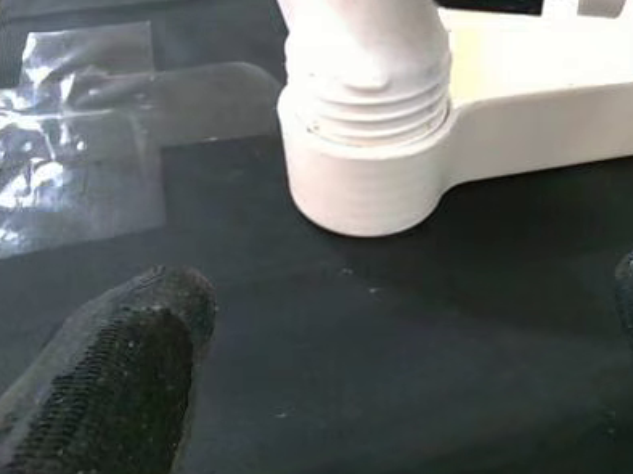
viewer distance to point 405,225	211 millimeters.
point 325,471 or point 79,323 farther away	Point 325,471.
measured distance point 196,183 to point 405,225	77 millimeters.
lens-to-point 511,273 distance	200 millimeters.
